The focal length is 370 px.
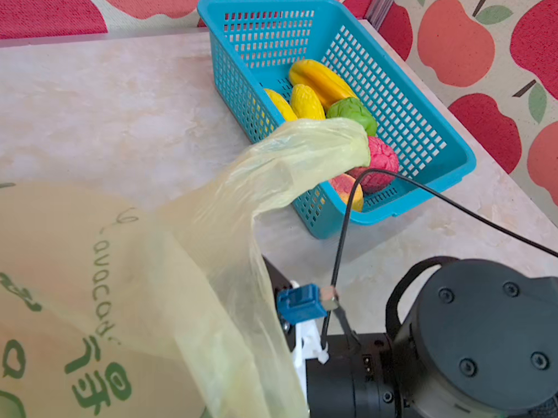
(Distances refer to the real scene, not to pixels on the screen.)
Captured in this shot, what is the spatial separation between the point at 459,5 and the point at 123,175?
2.350 ft

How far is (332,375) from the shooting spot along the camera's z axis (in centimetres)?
19.4

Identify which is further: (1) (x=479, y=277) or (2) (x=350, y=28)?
(2) (x=350, y=28)

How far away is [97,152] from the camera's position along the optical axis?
0.430 m

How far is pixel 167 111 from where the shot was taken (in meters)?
0.499

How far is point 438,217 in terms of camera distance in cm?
56.1

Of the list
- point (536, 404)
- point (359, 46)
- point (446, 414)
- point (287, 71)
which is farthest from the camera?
point (287, 71)

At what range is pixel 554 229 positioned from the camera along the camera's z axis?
64.6 centimetres

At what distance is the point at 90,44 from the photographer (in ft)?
1.705

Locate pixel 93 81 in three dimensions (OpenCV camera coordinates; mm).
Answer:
(-236, -152, 486)

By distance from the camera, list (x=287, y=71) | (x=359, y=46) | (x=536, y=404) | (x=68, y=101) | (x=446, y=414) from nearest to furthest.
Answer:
1. (x=536, y=404)
2. (x=446, y=414)
3. (x=68, y=101)
4. (x=359, y=46)
5. (x=287, y=71)

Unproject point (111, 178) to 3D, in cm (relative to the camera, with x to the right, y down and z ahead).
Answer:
(-18.5, -3.1, 41.7)

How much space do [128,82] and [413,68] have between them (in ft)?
2.106

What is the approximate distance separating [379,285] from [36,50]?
0.512 m

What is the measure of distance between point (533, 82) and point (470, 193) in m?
0.246

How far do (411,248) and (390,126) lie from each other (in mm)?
180

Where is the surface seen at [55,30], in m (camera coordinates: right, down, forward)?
(-0.308, -0.232, 0.530)

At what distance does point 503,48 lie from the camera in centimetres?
70.0

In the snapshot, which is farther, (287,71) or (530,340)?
(287,71)

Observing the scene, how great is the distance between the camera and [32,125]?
42.3 cm

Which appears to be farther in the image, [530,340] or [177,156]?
[177,156]

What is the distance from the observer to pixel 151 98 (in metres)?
0.503

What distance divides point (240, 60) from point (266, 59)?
166mm
